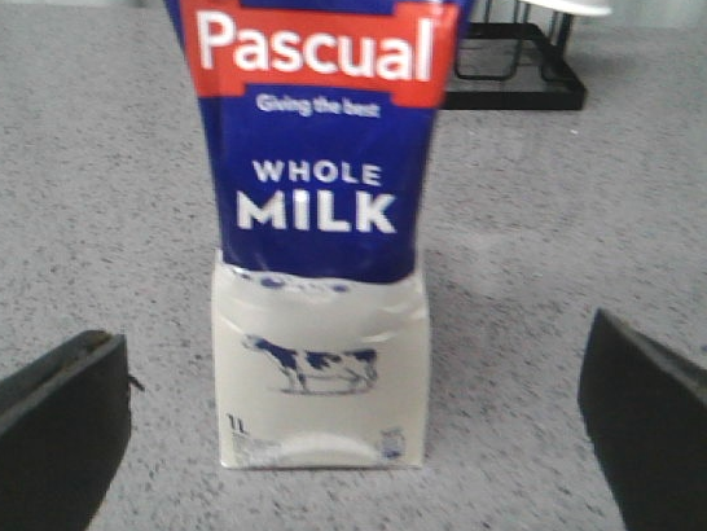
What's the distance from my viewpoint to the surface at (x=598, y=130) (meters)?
0.444 meters
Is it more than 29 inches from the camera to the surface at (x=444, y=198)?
no
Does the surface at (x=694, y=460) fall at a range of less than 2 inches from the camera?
no
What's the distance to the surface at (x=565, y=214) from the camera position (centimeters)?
36.8 centimeters
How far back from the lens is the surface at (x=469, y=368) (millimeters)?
280 millimeters
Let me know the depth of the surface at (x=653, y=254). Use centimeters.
34.3 centimeters
